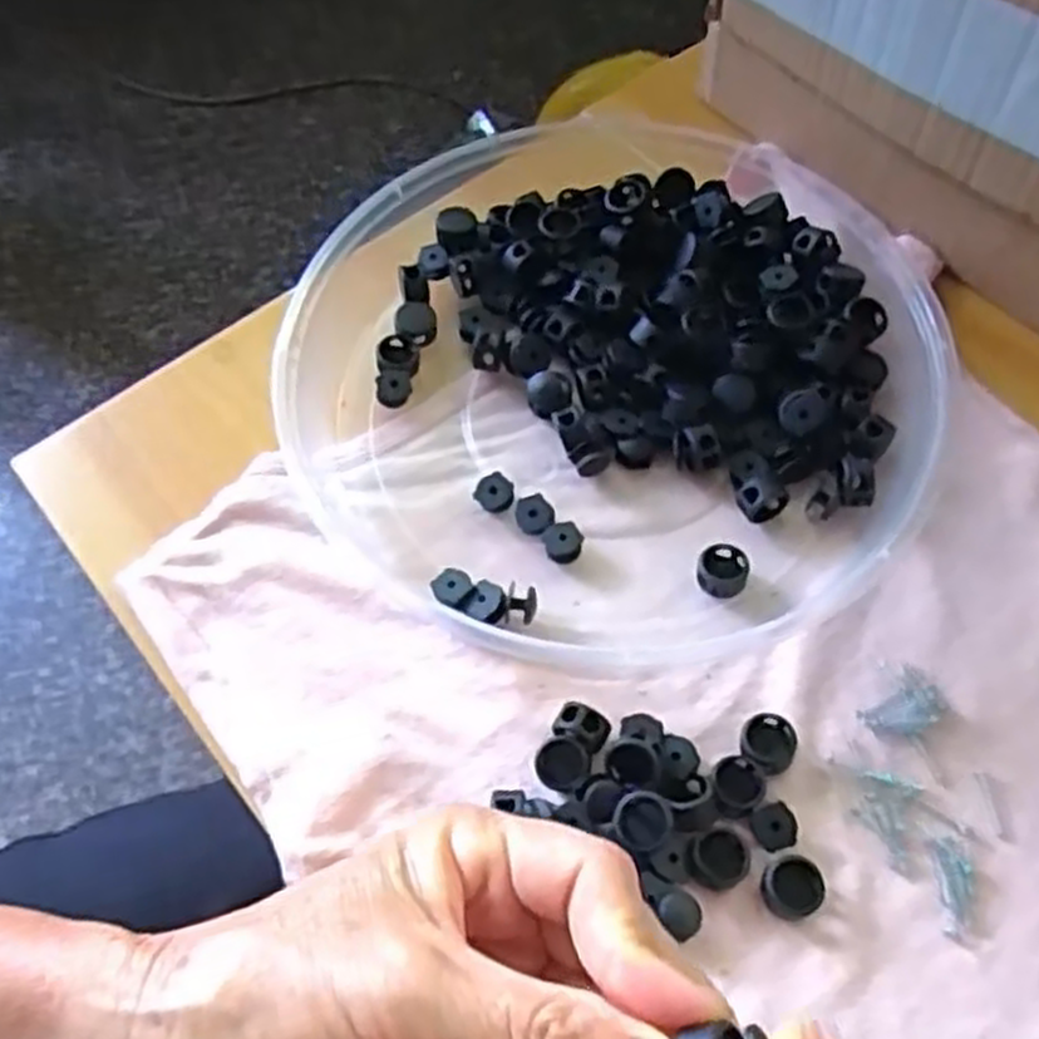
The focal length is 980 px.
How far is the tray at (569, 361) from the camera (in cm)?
37.0
